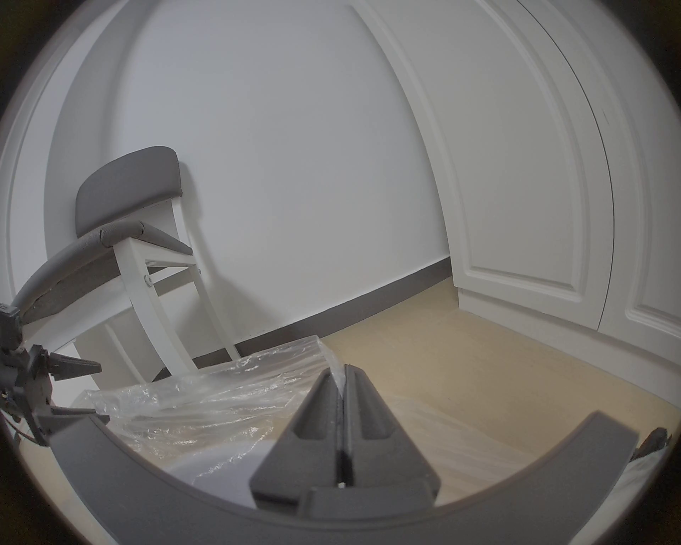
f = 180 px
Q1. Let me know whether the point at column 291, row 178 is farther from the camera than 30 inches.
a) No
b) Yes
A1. a)

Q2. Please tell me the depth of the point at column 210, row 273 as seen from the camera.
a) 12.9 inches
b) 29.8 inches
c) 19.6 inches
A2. c)

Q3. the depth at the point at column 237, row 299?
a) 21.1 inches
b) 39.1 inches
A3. a)

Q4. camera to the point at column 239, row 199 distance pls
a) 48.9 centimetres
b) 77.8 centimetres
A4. a)

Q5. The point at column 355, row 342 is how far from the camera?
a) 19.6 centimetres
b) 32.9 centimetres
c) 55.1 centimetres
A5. c)

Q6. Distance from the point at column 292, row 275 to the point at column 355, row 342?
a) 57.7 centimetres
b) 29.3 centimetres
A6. b)

